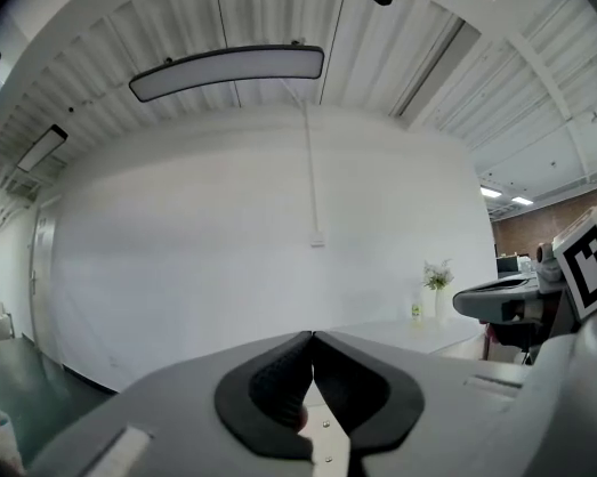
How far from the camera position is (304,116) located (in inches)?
52.75

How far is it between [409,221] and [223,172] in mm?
1445

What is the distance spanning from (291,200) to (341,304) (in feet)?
2.516

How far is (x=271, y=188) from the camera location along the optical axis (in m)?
1.176

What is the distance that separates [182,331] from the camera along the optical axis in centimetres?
94.0

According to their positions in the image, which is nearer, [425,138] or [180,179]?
[180,179]

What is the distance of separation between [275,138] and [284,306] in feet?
4.083

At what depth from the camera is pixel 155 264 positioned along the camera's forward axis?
3.361ft

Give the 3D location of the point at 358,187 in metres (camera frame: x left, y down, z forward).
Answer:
(-0.444, -0.382, 1.212)

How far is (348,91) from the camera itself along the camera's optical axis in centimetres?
124.2

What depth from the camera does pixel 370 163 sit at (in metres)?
1.267

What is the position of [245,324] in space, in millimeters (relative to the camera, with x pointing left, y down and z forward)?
(333, 533, 979)

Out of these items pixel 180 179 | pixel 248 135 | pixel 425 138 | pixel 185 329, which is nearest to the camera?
pixel 185 329

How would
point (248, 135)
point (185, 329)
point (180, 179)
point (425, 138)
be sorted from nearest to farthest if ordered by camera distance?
point (185, 329)
point (180, 179)
point (248, 135)
point (425, 138)

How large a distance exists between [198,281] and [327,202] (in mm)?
1010

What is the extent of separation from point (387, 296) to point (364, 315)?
212 millimetres

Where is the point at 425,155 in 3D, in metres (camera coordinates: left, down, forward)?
(-1.205, -0.824, 1.346)

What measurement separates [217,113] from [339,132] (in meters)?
1.104

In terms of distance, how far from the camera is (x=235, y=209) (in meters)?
1.132

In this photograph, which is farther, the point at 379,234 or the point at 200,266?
the point at 379,234

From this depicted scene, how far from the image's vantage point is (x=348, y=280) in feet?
3.500

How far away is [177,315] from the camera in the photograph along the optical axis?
3.155 feet
